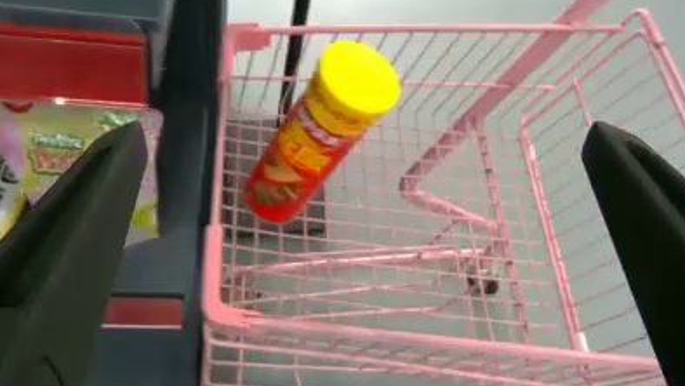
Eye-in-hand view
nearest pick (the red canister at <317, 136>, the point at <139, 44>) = point at <139, 44>
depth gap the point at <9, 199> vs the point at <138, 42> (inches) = 13.5
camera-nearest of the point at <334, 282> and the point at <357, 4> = point at <334, 282>
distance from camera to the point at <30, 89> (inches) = 10.7
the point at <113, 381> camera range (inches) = 36.2
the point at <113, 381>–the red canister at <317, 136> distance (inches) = 26.7
